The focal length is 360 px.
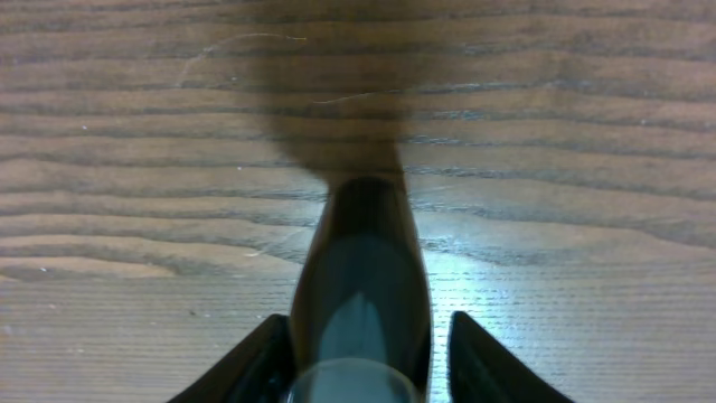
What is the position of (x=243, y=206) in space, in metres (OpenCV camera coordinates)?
(-0.048, 0.002, 0.149)

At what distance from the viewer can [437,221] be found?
0.478ft

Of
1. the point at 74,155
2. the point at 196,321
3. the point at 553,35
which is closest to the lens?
the point at 553,35

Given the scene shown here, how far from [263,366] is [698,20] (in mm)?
163

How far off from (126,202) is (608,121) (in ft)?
0.62

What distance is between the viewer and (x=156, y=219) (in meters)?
0.15

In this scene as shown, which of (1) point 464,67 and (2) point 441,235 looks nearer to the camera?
(1) point 464,67

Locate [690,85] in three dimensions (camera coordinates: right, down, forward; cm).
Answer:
(11.3, -4.0, 12.3)

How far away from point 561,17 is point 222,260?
158mm

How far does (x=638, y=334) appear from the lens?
0.16 meters

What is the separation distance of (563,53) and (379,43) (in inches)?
2.45

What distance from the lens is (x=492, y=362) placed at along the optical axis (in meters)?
0.07

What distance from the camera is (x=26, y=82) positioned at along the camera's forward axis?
0.14 meters

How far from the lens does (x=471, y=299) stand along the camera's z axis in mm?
158

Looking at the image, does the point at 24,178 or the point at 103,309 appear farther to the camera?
the point at 103,309

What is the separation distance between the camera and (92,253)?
0.530 ft

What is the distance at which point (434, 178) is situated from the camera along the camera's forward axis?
0.459 feet

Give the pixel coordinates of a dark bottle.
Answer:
[360, 269]
